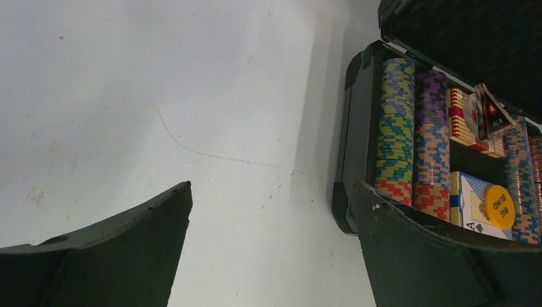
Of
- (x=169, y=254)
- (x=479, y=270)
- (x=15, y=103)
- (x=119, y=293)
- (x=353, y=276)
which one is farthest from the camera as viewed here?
(x=353, y=276)

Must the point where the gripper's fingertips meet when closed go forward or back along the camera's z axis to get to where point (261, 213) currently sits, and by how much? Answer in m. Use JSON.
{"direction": "forward", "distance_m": 0.108}

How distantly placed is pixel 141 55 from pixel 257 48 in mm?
116

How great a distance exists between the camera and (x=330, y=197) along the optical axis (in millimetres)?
292

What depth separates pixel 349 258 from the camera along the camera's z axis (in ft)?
0.94

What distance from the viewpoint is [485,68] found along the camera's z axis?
0.34 meters

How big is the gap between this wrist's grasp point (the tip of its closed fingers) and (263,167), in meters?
0.12

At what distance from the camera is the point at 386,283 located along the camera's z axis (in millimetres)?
103

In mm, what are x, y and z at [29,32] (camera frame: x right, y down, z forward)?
(-189, -93, 211)

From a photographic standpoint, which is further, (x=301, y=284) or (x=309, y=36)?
(x=309, y=36)

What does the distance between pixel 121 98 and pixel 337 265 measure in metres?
0.25

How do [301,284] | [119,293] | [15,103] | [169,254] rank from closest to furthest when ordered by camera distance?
[119,293], [169,254], [15,103], [301,284]

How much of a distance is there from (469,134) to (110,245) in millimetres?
366

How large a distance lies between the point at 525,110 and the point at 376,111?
0.28 m

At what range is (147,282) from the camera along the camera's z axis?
0.10m

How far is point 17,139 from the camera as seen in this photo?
0.19m

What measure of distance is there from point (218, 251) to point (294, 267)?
0.08m

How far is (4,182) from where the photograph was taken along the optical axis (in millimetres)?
186

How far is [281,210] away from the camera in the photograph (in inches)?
10.48

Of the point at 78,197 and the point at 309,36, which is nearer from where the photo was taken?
the point at 78,197

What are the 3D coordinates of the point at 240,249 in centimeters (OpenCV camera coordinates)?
(-2.9, 8.5, 24.2)

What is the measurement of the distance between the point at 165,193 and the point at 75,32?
0.19m

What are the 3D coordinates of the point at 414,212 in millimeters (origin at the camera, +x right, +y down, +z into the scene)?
(51, 21, 98)

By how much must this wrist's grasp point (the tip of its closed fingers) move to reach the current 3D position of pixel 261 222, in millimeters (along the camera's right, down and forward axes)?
(-9, 44, 106)

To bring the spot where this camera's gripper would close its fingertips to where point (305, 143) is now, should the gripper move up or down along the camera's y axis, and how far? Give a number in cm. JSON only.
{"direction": "up", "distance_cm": 3.0}

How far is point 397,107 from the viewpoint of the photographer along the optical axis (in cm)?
27.1

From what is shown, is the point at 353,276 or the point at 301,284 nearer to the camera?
the point at 301,284
